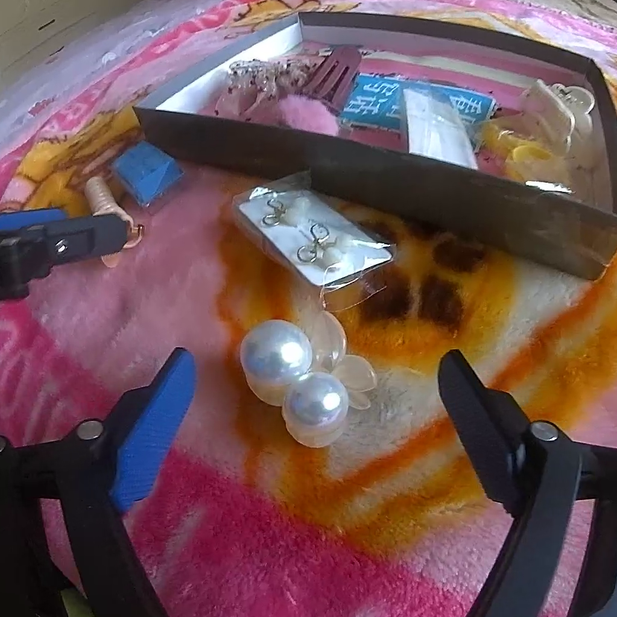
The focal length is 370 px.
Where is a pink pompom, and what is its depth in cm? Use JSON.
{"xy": [305, 114], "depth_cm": 18.7}
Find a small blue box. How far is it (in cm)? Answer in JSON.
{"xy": [147, 171], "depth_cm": 19.4}
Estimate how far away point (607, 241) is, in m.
0.117
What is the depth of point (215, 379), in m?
0.141
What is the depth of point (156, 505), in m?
0.109
